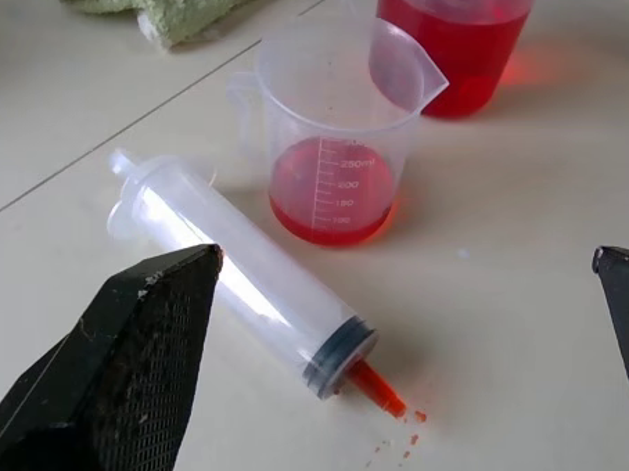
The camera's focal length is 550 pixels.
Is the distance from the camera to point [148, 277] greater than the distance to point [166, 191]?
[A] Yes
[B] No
[B] No

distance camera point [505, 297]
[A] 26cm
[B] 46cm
[A] 26cm

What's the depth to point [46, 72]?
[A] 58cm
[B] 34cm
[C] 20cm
[B] 34cm

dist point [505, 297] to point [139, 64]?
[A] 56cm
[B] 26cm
[B] 26cm

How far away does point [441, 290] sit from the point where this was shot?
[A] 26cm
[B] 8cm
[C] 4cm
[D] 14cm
[A] 26cm

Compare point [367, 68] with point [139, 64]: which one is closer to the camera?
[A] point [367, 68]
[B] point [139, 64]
[A] point [367, 68]

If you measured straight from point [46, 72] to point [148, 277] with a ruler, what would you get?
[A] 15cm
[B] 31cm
[B] 31cm

